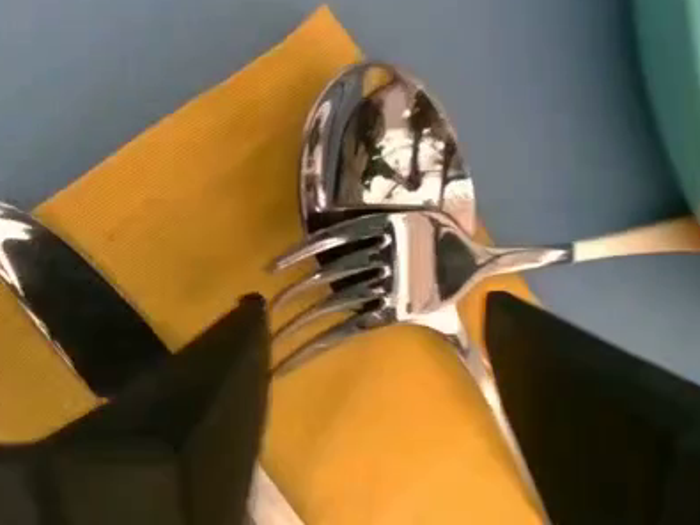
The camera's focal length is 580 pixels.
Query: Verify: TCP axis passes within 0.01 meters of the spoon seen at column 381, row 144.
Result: no
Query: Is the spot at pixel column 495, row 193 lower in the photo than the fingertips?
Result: no
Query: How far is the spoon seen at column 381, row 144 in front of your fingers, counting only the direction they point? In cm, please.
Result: about 1.6 centimeters
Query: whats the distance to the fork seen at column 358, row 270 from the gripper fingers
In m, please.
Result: about 0.011 meters
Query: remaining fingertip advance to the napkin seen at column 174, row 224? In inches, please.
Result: about 0.5 inches
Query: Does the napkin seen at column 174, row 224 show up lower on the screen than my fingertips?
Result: no
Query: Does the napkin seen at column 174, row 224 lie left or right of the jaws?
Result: left
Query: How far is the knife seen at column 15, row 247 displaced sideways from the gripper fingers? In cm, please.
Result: left 6.4 centimeters
